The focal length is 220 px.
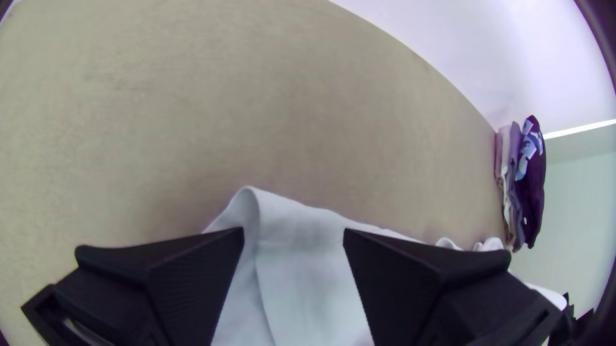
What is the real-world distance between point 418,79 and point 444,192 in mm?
135

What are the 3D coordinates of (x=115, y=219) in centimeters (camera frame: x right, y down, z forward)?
(-9.4, 2.3, 8.8)

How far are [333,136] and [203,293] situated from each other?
0.124 metres

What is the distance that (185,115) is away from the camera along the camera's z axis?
11.0 cm

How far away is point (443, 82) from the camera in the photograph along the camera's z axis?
0.248 meters

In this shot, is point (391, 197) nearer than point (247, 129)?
No

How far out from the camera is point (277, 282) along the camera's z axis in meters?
0.111

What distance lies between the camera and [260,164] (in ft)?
0.413

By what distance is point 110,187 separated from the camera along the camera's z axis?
89 mm

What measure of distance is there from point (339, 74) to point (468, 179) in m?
0.253

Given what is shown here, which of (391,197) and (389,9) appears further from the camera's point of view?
(389,9)

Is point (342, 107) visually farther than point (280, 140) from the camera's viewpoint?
Yes

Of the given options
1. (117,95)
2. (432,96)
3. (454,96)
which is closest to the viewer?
(117,95)

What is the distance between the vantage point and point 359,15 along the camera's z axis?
0.185m

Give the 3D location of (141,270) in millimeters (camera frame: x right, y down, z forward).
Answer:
(-34, 21, 38)

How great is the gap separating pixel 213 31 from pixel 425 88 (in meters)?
0.235

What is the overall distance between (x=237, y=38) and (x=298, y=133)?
0.080 metres

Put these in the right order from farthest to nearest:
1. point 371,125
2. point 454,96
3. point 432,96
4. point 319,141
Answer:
point 454,96 > point 432,96 > point 371,125 > point 319,141

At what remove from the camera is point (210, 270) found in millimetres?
71

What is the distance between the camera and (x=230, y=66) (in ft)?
0.404

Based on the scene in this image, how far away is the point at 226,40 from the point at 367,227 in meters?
0.165

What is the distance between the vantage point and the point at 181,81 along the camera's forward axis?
110 mm

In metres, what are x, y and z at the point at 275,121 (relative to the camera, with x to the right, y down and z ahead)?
(-0.010, -0.034, 0.132)
